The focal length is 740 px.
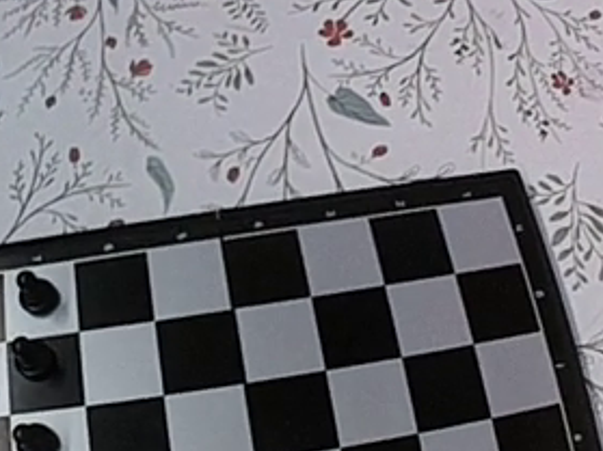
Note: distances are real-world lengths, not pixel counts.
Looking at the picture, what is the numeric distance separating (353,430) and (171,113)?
177 mm

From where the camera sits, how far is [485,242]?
31.8 cm

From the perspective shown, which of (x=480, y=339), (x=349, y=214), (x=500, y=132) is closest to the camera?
(x=480, y=339)

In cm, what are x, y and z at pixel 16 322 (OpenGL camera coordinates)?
(-11.8, -4.0, -28.8)

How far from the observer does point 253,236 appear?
0.31 m

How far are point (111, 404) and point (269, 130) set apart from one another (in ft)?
0.50

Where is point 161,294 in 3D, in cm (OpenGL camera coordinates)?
(-5.8, -2.8, -29.8)

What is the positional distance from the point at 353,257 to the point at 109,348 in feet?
0.35

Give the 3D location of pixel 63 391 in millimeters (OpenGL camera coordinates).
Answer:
(-94, -66, -276)

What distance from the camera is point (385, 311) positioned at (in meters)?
0.30

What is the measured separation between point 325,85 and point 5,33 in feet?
0.58

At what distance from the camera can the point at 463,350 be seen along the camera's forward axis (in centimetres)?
29.6

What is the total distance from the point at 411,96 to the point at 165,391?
19.3 centimetres

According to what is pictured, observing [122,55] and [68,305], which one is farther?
[122,55]

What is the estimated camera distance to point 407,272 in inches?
12.18

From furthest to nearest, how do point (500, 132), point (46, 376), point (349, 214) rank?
point (500, 132) > point (349, 214) > point (46, 376)

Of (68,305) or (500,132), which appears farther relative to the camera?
(500,132)

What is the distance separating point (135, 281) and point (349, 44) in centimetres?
17.3

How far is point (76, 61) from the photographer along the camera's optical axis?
0.37 metres

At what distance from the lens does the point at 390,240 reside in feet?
1.03

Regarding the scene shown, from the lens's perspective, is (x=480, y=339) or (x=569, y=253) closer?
(x=480, y=339)

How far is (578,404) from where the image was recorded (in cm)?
28.9

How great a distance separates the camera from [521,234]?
321 mm
